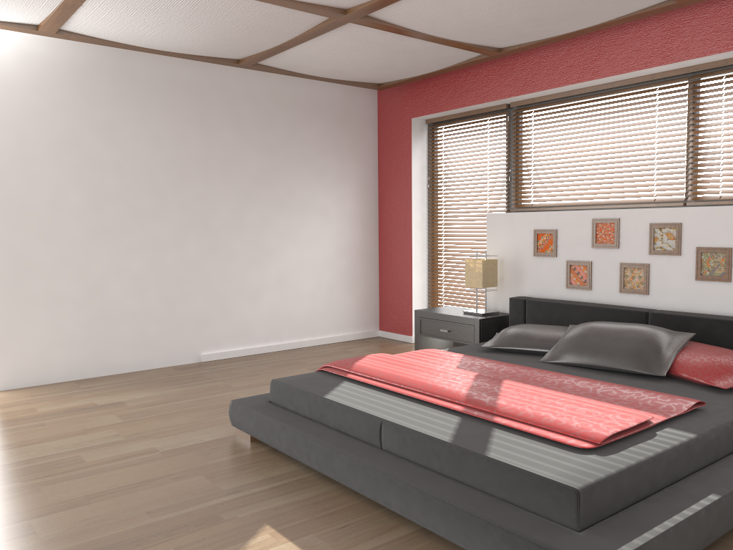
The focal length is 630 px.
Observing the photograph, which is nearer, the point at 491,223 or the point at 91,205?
the point at 91,205

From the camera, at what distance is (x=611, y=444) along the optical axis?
2281mm

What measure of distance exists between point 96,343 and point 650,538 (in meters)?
4.06

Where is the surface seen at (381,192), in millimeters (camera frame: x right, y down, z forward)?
(152, -817, 6273)

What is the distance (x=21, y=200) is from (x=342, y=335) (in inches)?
117

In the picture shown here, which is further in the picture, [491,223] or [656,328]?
[491,223]

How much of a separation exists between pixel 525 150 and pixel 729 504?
3437 mm

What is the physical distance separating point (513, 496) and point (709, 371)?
1557 mm

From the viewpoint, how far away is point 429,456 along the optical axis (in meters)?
2.39

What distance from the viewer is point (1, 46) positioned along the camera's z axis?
426 cm

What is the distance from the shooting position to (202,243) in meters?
5.21

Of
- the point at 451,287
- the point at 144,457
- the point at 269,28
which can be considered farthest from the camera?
the point at 451,287

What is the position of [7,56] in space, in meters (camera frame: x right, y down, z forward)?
(-2.42, -1.48, 4.28)

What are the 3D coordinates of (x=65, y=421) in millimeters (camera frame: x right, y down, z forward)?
(-1732, 842, 3652)

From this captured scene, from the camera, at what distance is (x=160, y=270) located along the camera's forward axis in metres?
5.01

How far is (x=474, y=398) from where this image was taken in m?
2.73

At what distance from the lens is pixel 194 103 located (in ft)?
16.7

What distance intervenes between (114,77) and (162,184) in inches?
33.2

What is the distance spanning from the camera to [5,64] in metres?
4.28

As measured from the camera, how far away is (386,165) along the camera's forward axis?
6.19 meters

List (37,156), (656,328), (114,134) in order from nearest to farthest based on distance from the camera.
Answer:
(656,328), (37,156), (114,134)

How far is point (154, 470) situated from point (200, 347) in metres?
2.40
